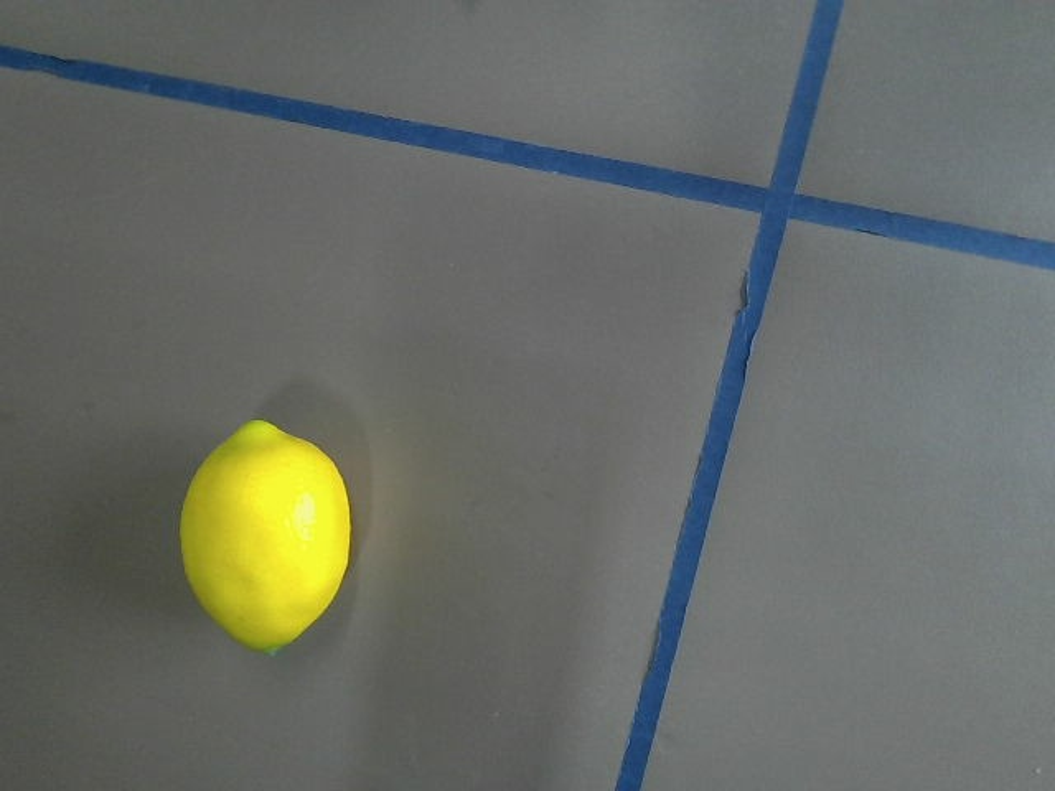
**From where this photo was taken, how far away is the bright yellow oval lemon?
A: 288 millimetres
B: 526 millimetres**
A

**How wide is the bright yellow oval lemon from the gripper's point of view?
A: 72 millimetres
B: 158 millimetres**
A

